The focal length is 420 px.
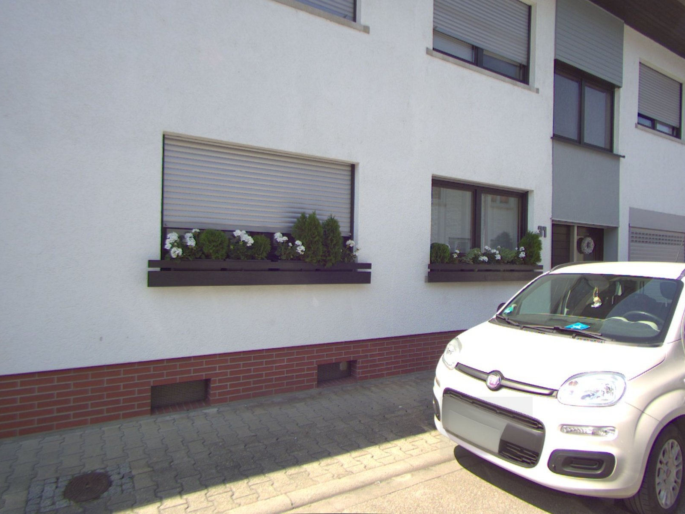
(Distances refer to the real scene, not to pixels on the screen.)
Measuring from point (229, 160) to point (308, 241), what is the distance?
1.15 metres

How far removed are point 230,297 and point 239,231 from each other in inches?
27.9

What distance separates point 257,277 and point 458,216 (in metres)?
3.63

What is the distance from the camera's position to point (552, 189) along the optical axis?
277 inches

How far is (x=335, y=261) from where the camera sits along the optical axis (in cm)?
483

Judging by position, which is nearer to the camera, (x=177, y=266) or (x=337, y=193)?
(x=177, y=266)

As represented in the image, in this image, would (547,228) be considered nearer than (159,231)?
No

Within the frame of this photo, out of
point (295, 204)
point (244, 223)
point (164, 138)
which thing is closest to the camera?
point (164, 138)

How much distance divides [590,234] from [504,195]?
2.34m

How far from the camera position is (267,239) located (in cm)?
482

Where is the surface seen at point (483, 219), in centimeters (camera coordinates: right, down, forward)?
(233, -59, 697)

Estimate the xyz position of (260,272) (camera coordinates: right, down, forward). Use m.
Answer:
(-0.85, 0.15, 4.34)

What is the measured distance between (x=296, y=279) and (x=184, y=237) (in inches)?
49.3

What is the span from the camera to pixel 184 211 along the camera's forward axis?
4159mm

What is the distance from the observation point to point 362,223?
5.10m

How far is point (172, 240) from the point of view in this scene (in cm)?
422

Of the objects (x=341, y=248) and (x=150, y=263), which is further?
(x=341, y=248)

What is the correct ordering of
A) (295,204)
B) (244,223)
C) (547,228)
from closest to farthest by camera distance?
(244,223), (295,204), (547,228)

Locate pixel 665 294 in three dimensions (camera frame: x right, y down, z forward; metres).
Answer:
(2.38, 0.27, 3.12)

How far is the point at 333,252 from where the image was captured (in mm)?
4704

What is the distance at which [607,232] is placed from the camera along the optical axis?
8146mm

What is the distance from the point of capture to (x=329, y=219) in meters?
4.71

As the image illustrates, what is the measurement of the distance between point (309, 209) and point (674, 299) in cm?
336
